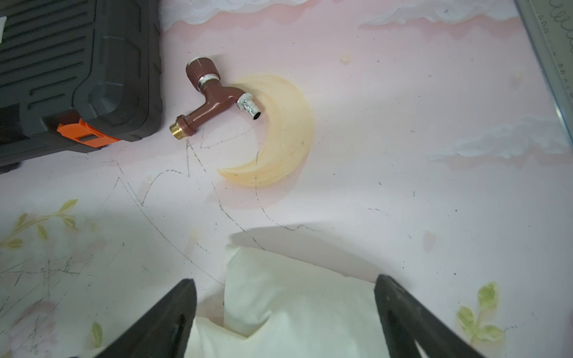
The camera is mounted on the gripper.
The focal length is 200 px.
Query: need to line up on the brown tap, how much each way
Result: 90 mm to the left and 57 mm up
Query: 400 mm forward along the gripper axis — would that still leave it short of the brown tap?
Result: no
